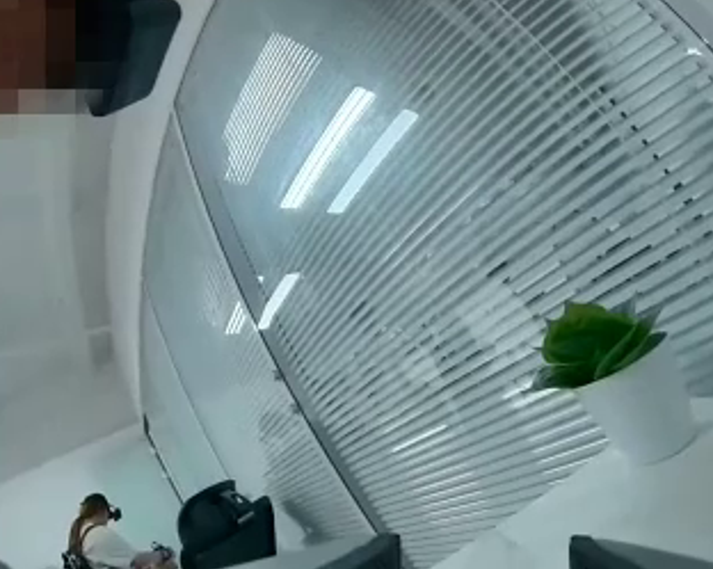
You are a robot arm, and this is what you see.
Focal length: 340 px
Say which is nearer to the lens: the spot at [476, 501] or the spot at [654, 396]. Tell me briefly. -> That's the spot at [654, 396].
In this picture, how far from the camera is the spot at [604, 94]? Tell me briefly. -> I'd say 37.5 cm.
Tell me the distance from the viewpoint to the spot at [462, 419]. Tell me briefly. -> Depth: 57.0 cm.
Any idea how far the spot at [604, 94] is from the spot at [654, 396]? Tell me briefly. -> Roughly 40.7 cm.
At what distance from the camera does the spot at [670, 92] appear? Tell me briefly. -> Depth: 31.2 cm.
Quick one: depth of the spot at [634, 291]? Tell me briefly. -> I'd estimate 35.1 cm.
